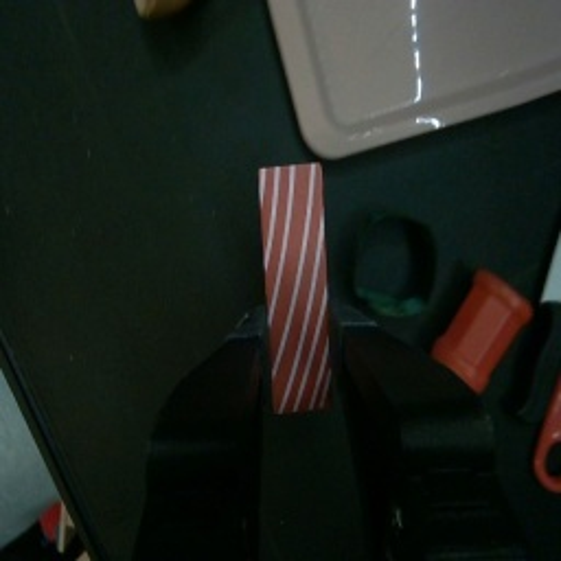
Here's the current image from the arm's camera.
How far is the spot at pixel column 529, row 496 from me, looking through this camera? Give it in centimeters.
22.6 cm.

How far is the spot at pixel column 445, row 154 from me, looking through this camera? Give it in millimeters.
194 mm.

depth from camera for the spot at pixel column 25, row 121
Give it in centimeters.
19.5 cm.

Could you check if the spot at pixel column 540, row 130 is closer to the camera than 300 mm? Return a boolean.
True

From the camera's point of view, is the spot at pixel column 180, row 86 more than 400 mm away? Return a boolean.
False

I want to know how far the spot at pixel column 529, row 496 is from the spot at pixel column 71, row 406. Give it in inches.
11.8 in.

